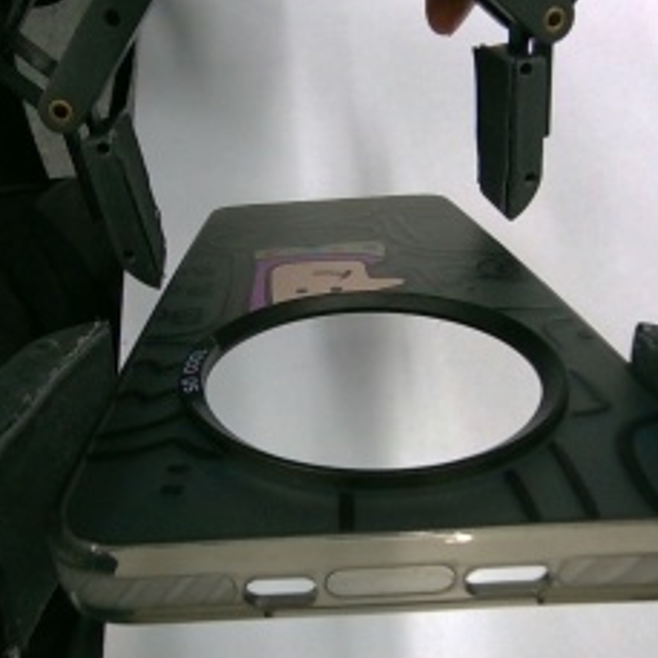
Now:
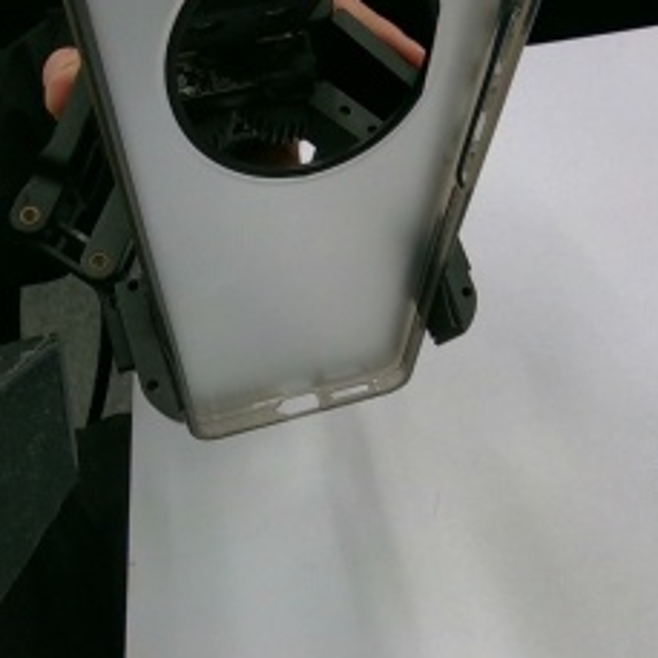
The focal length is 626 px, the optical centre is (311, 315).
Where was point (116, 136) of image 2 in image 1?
moved
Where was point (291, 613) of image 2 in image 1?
[276, 409]
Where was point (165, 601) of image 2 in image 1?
hidden
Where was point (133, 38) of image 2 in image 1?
moved
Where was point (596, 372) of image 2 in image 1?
[643, 198]
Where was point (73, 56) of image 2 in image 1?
out of view
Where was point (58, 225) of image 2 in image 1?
moved
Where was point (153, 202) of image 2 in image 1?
moved
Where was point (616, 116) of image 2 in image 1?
out of view
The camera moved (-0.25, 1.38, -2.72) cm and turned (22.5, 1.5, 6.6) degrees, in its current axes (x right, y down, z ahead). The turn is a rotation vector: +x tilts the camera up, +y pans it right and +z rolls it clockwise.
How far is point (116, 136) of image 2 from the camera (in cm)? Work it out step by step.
Same point in image 1: it moved, so can't triangulate
Depth ≈ 11.8 cm
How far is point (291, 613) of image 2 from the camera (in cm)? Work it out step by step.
Same point in image 1: (276, 409)
Lens distortion: small
With the camera's turn undone = (276, 409) rotated by (-22.5, -1.5, -6.6) degrees = (281, 697)
Disparity in y = 697 - 613 = 84 px
Pixels from centre = 697 - 315 = 382 px
Depth = (focal length * move down - pixels from centre * move ahead) / disparity = (626 * 1.38 - 382 * (-2.72)) / 84 = (863.88 - (-1039.04)) / 84 = 1902.92 / 84 = 22.7 cm
